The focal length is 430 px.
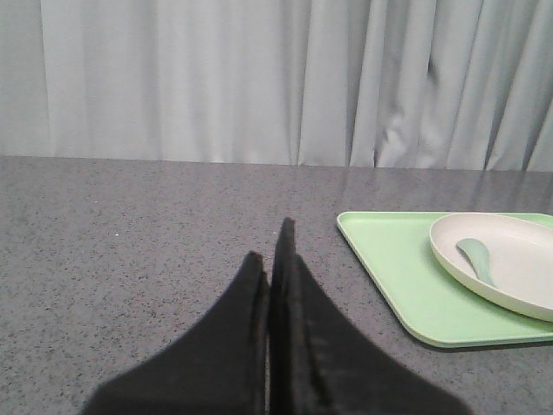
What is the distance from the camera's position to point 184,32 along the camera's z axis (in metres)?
0.712

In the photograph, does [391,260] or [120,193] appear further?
[120,193]

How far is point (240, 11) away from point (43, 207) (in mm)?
436

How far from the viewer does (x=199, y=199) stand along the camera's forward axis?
656 mm

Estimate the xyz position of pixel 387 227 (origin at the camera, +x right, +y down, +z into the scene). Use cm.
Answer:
(16.0, 2.9, 61.8)

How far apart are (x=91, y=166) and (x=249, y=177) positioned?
27.0cm

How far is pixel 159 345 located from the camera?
0.375 m

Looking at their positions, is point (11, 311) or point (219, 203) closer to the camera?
point (11, 311)

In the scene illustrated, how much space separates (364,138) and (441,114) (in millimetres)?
167

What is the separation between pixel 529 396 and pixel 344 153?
22.38 inches

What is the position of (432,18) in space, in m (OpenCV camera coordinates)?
(0.286, -0.347, 0.774)

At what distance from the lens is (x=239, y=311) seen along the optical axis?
0.088m

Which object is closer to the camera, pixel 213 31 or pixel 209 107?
pixel 213 31

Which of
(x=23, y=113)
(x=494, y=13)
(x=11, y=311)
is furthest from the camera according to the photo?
(x=494, y=13)

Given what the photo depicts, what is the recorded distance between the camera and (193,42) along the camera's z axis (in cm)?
72.1

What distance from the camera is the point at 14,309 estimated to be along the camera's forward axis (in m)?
0.399

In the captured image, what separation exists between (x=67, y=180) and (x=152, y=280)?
31.6 cm

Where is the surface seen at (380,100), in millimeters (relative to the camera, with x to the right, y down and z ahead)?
(206, -211, 836)

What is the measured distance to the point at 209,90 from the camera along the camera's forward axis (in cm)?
76.1

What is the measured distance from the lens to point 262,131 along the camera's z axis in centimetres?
81.1

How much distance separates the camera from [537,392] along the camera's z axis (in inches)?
14.44

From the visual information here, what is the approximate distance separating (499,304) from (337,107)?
473 millimetres

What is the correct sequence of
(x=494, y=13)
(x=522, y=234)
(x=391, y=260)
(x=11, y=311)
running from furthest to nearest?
(x=494, y=13) > (x=522, y=234) > (x=391, y=260) > (x=11, y=311)
